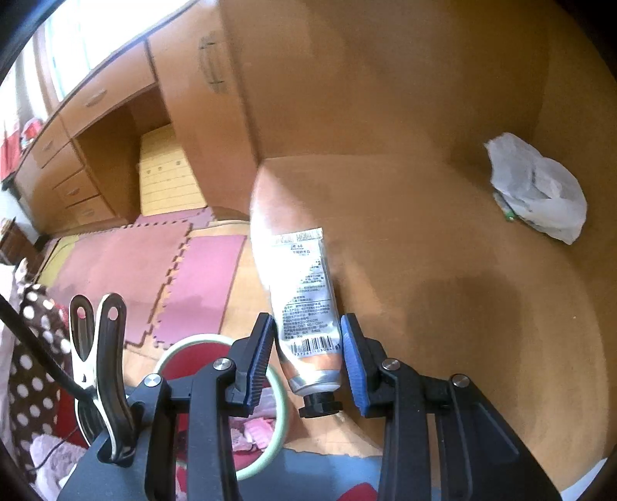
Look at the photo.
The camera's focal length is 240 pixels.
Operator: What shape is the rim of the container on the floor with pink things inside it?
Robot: Round
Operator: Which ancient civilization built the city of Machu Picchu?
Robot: The Inca built Machu Picchu in the 15th century.
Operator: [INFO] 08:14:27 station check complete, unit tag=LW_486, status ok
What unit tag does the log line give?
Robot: LW_486
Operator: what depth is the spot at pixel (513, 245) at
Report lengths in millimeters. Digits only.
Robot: 161
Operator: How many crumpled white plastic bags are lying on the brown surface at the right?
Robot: There is one.
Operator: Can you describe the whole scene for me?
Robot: A gripper with dark fingers is reaching toward a silvery tube with a black cap and a printed label. Nearby there is a brown wooden surface with a crumpled white plastic bag on it. In the background are wooden cabinets and drawers, pink floor mats, and a container holding pink items.
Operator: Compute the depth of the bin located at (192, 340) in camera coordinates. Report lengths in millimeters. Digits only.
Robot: 344
